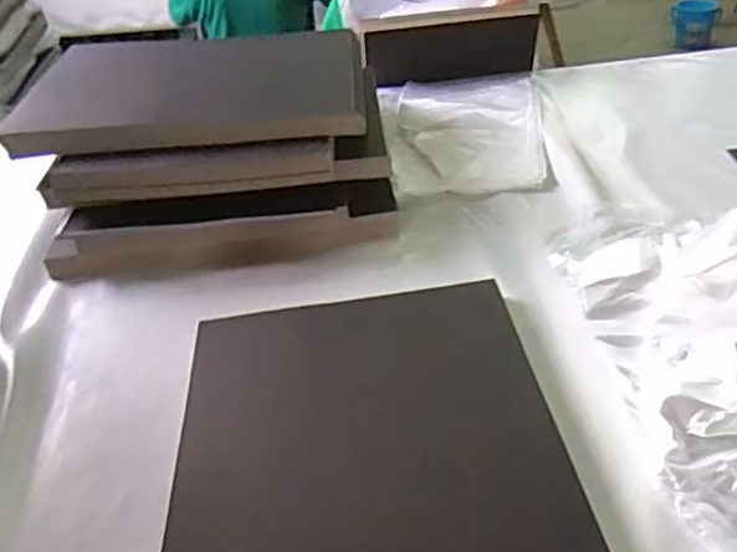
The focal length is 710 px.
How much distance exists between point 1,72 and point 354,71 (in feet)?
2.641

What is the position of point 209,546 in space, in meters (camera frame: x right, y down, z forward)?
(-0.139, 0.242, 0.653)

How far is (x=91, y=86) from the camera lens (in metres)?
1.140

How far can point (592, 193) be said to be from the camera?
1.080 meters

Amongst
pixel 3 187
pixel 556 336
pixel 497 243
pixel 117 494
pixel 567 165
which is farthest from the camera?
pixel 3 187

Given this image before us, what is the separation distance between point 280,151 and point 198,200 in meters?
0.139

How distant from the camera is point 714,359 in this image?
0.725 meters

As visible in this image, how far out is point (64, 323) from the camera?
967 millimetres

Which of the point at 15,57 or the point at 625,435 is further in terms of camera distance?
the point at 15,57

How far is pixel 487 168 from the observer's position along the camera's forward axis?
3.802ft

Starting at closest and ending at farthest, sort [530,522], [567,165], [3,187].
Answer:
[530,522], [567,165], [3,187]

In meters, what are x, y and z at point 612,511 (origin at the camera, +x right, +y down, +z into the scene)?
(0.227, 0.219, 0.633)

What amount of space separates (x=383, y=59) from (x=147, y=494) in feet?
3.324

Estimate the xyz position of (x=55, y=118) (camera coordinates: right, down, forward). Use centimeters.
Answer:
(-43.2, -22.0, 105.4)

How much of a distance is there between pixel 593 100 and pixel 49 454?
1123mm

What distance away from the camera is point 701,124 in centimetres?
138.2

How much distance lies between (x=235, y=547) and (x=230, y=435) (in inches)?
5.19

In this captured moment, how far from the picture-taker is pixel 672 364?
2.457ft

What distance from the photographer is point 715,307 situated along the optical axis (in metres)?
0.788

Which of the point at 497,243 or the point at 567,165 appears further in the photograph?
the point at 567,165

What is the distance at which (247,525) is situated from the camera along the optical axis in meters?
0.679

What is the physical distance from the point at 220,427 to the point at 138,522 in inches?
4.65

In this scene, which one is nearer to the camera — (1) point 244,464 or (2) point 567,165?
(1) point 244,464
